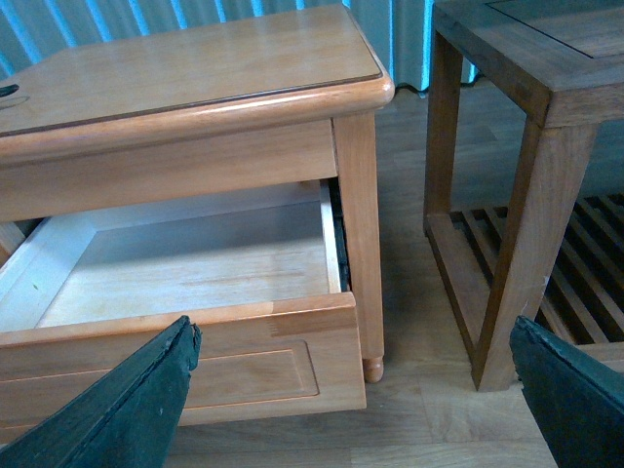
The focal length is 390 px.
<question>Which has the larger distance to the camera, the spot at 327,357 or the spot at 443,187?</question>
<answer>The spot at 443,187.</answer>
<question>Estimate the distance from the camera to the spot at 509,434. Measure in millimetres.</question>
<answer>About 551 millimetres.</answer>
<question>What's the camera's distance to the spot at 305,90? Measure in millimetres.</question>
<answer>About 320 millimetres.</answer>
